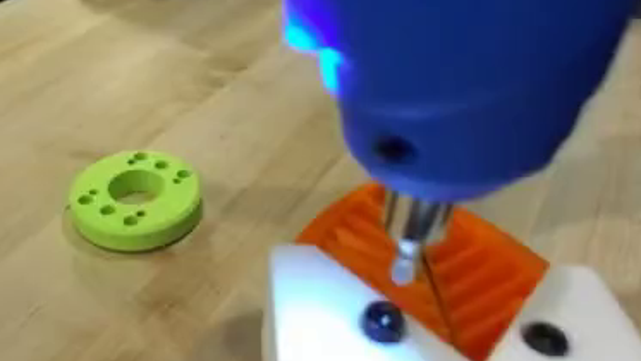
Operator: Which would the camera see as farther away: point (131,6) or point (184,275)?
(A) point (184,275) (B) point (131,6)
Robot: (B) point (131,6)
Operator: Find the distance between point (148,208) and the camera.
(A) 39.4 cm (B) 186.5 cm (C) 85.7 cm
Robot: (A) 39.4 cm
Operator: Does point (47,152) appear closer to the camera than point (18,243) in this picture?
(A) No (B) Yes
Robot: (A) No
